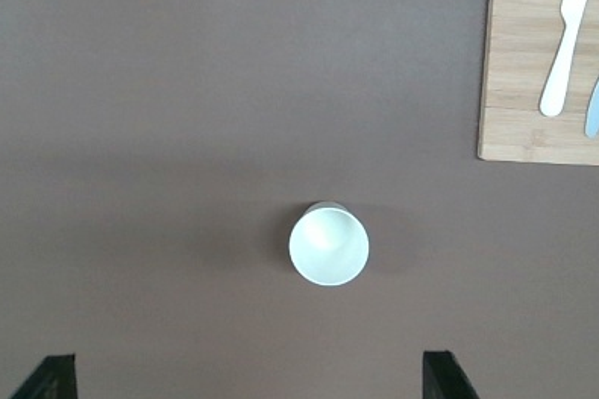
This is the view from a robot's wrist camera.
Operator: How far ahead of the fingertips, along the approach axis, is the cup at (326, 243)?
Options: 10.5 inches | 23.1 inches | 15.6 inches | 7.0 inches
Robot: 15.6 inches
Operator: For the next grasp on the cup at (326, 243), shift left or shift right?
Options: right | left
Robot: right
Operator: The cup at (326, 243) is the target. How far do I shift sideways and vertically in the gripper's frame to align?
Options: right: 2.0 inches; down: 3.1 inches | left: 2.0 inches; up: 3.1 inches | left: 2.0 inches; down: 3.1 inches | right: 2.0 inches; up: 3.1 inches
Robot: right: 2.0 inches; down: 3.1 inches
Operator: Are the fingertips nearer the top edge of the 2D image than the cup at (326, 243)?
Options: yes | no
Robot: no
